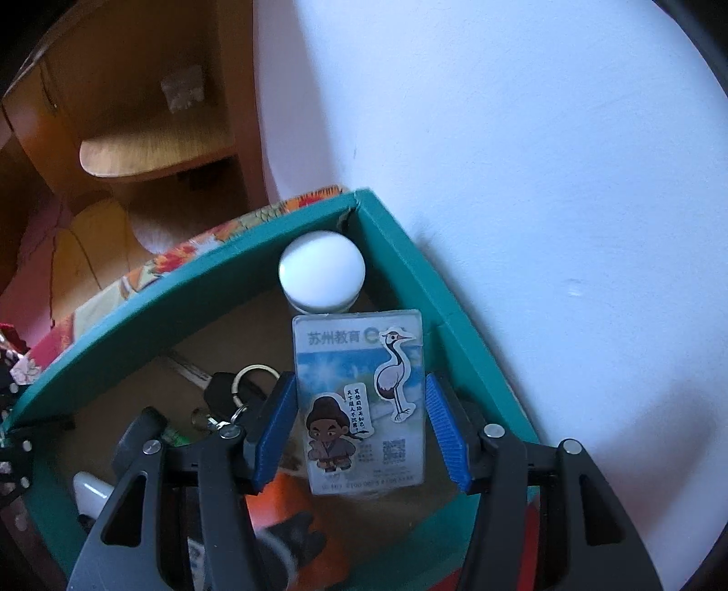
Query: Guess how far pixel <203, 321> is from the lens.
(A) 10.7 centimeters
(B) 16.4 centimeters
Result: B
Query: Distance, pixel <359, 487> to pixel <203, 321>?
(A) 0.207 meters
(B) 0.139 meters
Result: B
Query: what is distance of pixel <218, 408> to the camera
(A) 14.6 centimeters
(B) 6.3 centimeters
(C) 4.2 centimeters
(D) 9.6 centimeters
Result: A
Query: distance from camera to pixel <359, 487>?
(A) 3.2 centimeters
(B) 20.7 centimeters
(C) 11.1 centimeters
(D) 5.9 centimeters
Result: C
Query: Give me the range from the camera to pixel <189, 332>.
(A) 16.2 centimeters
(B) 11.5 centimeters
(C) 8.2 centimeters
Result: A
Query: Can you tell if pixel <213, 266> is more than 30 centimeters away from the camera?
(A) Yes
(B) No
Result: B
